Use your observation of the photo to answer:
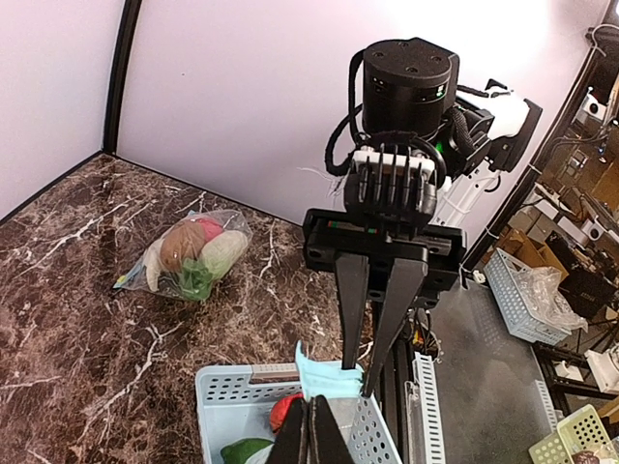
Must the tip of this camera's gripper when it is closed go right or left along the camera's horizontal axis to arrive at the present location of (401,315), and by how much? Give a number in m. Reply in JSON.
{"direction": "right", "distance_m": 0.052}

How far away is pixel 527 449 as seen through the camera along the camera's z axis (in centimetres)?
43.5

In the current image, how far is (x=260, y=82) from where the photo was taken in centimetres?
65.9

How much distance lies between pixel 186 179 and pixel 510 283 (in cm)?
88.9

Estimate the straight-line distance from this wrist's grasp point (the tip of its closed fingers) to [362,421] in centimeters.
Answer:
34.0

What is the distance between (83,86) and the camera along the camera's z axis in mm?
569

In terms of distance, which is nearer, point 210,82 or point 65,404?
point 65,404

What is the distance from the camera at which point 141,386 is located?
1.154 feet

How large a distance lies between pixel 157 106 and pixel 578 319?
1.21 m

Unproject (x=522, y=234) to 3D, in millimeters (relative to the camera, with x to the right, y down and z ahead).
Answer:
(2398, 9, 3049)

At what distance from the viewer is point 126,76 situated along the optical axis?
67.8cm

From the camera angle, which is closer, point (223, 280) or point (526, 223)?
point (223, 280)

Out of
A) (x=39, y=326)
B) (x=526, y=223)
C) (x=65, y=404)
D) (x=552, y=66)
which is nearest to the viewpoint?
(x=65, y=404)

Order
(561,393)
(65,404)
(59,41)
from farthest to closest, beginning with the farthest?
(561,393), (59,41), (65,404)

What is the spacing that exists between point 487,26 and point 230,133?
0.62m

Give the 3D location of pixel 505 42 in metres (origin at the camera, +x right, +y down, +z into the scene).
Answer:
(0.427, -0.401, 0.523)

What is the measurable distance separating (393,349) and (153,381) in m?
0.41

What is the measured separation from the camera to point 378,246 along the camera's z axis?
18.4 centimetres

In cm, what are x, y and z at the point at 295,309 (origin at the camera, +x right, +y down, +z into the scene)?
(-1.0, 13.0, 55.5)

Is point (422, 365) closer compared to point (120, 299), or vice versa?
point (120, 299)

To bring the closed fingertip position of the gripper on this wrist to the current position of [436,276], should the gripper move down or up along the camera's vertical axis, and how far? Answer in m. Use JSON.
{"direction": "up", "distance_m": 0.027}

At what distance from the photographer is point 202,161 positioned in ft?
2.53

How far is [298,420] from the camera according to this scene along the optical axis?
76 millimetres

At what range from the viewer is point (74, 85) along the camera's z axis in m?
0.54

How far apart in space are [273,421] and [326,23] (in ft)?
2.26

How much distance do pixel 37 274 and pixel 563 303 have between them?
123.7 centimetres

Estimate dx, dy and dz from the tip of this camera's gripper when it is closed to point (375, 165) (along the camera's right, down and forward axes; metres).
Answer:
(0.025, -0.079, 0.026)
